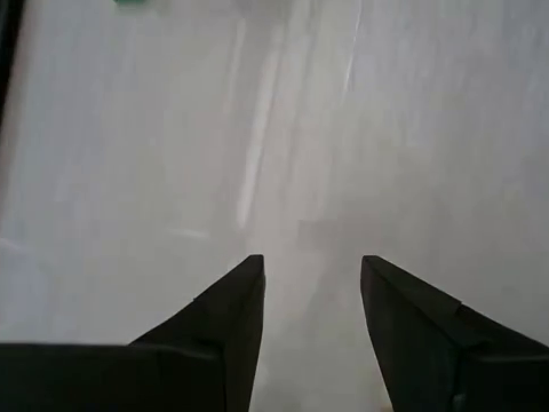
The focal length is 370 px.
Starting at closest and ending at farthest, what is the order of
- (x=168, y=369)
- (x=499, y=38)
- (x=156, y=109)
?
(x=168, y=369)
(x=499, y=38)
(x=156, y=109)

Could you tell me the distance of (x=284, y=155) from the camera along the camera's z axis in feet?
1.163

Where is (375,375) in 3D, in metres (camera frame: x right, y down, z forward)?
(0.093, 0.156, 0.339)

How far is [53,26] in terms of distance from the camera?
40.1cm

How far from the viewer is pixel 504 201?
320 mm

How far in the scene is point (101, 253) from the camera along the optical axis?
0.390 m

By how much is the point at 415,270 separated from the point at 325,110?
16.8 centimetres

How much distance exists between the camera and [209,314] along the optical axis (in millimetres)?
70

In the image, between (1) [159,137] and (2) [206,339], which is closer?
(2) [206,339]

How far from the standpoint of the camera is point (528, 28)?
317mm

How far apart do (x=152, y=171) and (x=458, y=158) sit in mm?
291

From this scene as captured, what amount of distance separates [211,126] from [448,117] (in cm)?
22.0

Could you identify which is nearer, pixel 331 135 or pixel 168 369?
pixel 168 369

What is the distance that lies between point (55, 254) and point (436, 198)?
0.395 m

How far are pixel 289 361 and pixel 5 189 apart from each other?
36.7 centimetres

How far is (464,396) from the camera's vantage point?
5.5cm

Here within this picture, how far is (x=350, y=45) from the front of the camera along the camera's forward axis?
34.4cm

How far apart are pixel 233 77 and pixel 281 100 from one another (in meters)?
0.054

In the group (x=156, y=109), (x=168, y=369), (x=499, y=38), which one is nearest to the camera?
(x=168, y=369)

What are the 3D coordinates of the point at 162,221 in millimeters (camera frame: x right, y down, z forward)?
(-114, 16, 377)

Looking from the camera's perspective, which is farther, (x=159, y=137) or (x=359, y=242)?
(x=159, y=137)

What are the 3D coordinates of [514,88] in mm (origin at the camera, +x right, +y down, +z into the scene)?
(205, -101, 319)

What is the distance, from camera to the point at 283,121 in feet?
1.164
